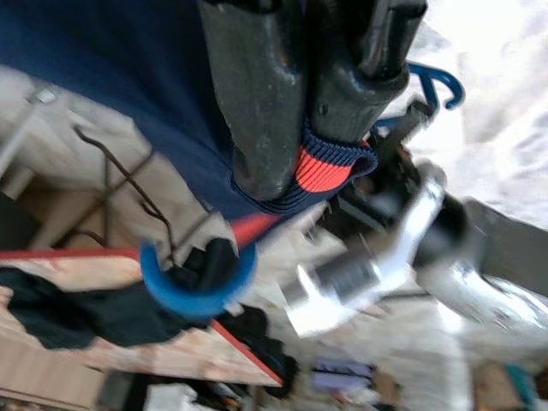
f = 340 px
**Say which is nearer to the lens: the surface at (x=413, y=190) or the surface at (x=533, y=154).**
surface at (x=413, y=190)

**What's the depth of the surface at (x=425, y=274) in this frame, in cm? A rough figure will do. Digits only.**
22

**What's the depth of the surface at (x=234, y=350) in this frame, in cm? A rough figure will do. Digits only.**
85

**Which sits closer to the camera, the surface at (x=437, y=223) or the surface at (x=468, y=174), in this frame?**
surface at (x=437, y=223)

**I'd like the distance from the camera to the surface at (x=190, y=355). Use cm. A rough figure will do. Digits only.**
91

